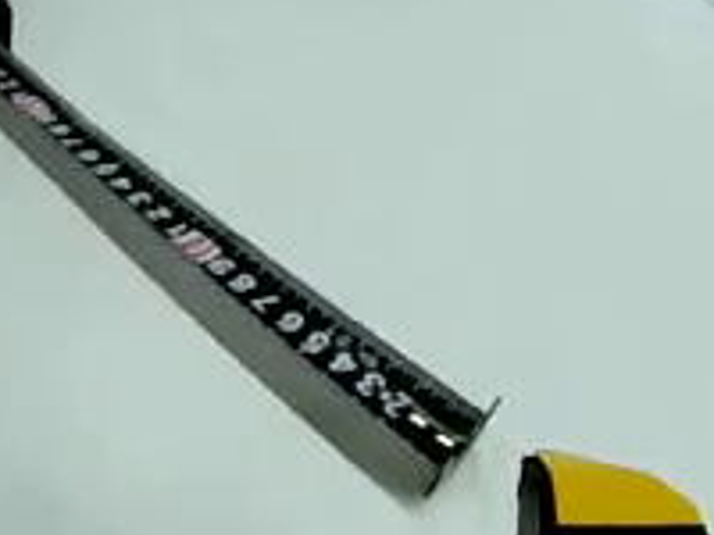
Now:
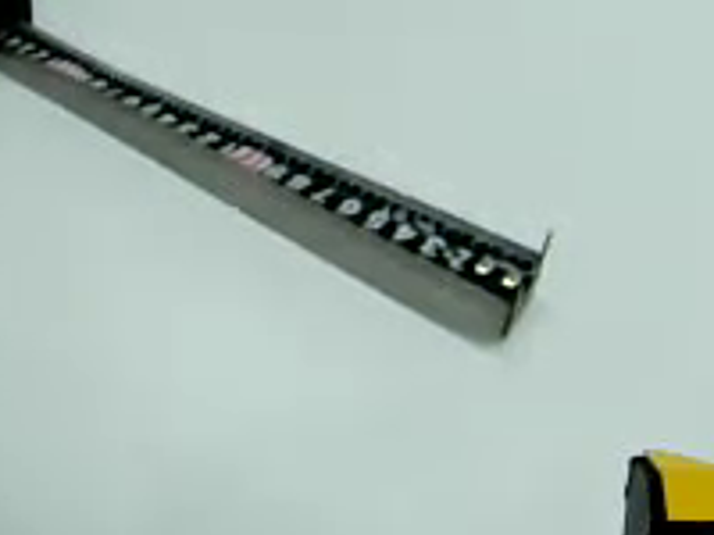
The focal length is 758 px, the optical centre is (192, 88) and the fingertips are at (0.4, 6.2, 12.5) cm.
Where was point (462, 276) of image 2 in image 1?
[394, 425]
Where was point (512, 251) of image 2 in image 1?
[455, 405]
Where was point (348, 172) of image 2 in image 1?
[297, 281]
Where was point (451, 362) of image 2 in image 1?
[371, 514]
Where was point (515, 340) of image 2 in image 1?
[440, 505]
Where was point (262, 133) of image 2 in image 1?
[216, 218]
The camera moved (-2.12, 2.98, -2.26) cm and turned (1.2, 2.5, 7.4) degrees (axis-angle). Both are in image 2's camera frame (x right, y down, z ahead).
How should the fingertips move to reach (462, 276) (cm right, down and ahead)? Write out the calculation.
Match in image 1: (394, 425)
Lens distortion: too large to triangulate
Depth ≈ 19.6 cm
Right of the camera ≈ 7.5 cm
Down from the camera ≈ 5.2 cm
From the fingertips = (right, down, depth) - fingertips = (7.5, 5.2, 19.6) - (0.4, 6.2, 12.5) = (7.1, -1.0, 7.1) cm
Is that point where the fingertips would close? no
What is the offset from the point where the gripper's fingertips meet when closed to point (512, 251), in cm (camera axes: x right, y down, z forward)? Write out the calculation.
Match in image 1: (455, 405)
Lens distortion: too large to triangulate
Depth ≈ 20.0 cm
Right of the camera ≈ 9.1 cm
Down from the camera ≈ 4.7 cm
From the fingertips = (right, down, depth) - fingertips = (9.1, 4.7, 20.0) - (0.4, 6.2, 12.5) = (8.7, -1.5, 7.5) cm
Is that point where the fingertips would close? no
